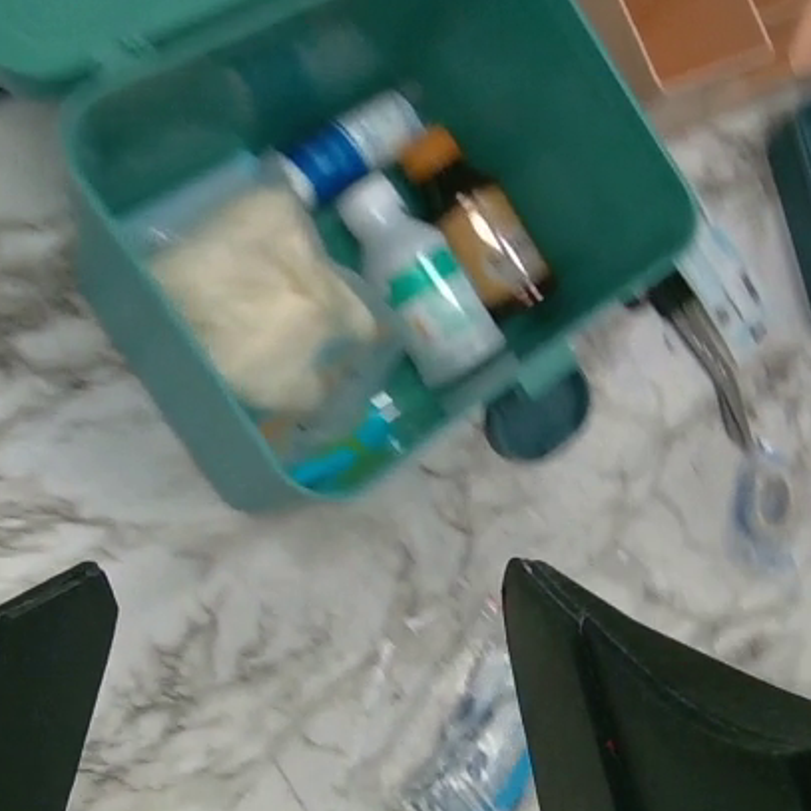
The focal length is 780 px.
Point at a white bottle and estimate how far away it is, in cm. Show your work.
Position in the image: (413, 271)
Opposite edges: (359, 184), (470, 369)
Size in pixels = √((470 - 359)² + (369 - 184)²) = 216 px
Physical size ≈ 10.1 cm
Depth = focal length × physical size / size in pixels = 780 × 10.1 / 216 = 36.5 cm
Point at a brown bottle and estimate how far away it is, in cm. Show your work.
Position in the image: (467, 202)
Opposite edges: (419, 140), (534, 306)
Size in pixels = √((534 - 419)² + (306 - 140)²) = 202 px
Physical size ≈ 10.0 cm
Depth = focal length × physical size / size in pixels = 780 × 10.0 / 202 = 38.6 cm
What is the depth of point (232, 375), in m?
0.33
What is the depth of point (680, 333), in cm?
46.7
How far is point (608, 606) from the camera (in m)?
0.12
